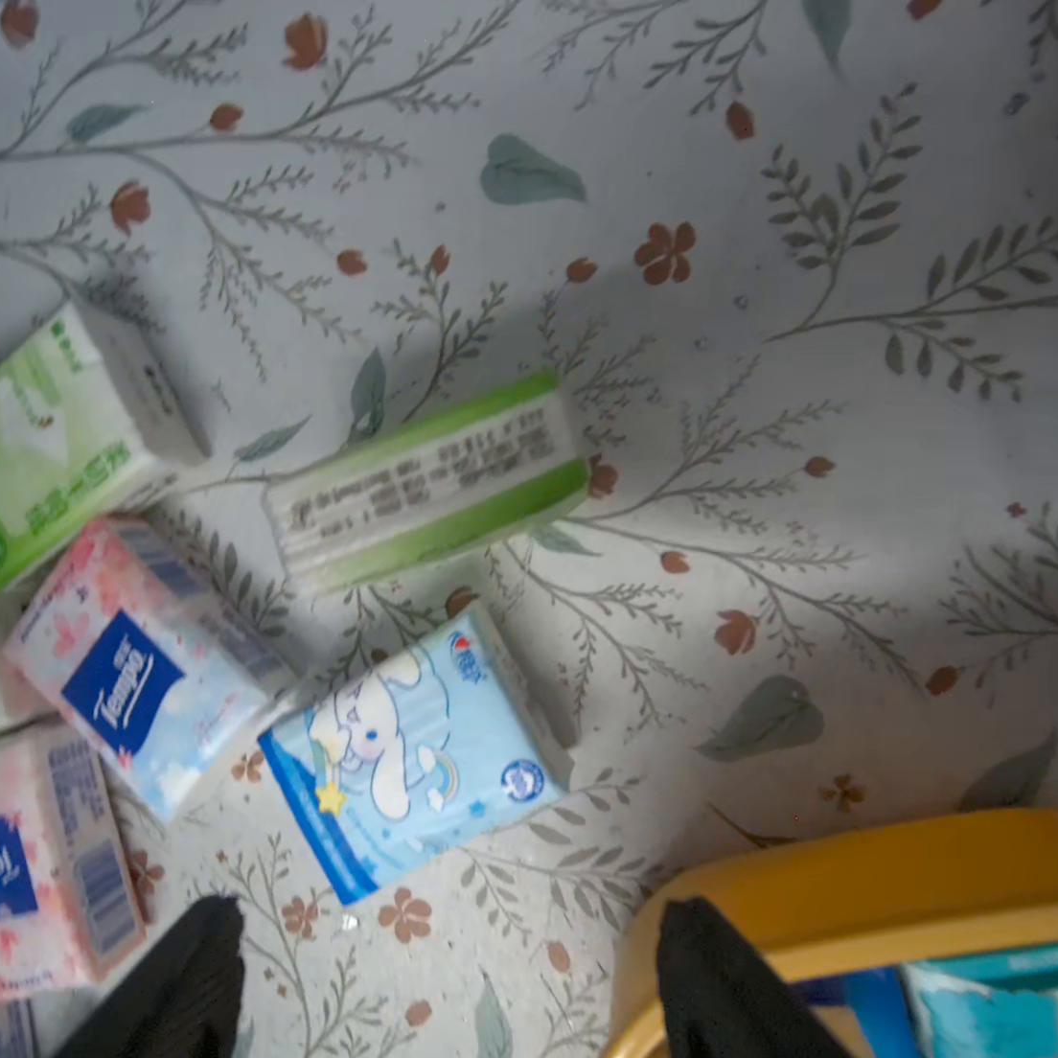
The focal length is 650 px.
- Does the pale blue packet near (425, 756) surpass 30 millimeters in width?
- yes
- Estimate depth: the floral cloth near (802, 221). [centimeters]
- 17.8 centimeters.
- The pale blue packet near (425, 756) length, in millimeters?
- About 74 millimeters.
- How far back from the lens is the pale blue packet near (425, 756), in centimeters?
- Roughly 17.4 centimeters.
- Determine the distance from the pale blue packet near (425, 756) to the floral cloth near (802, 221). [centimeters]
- approx 17.2 centimeters
